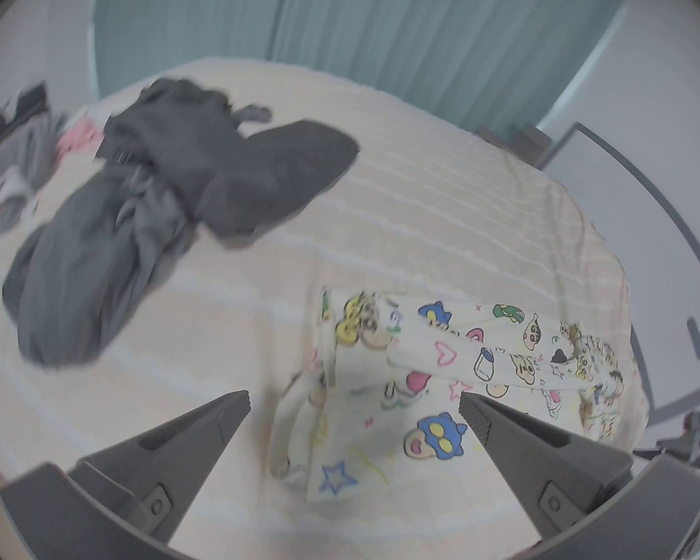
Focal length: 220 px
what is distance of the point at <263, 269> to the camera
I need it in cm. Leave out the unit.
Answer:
19.9
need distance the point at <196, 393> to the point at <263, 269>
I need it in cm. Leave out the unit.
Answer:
11.9
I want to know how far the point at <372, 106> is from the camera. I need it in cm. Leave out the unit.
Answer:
64.1
